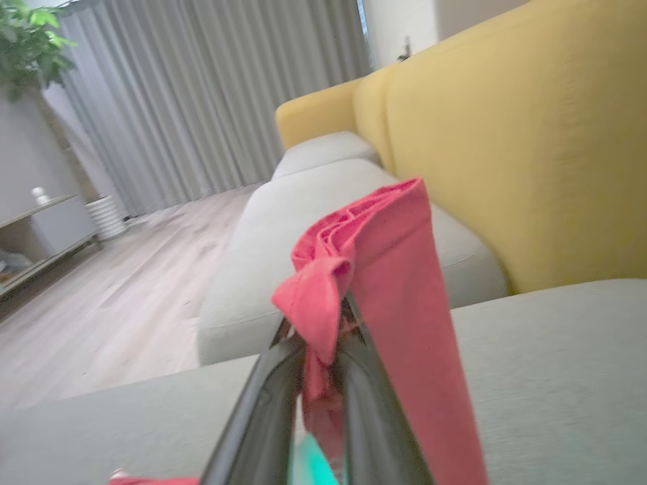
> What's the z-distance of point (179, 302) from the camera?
1.45 m.
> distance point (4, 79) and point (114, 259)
1.62 m.
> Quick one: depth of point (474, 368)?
0.29 m.
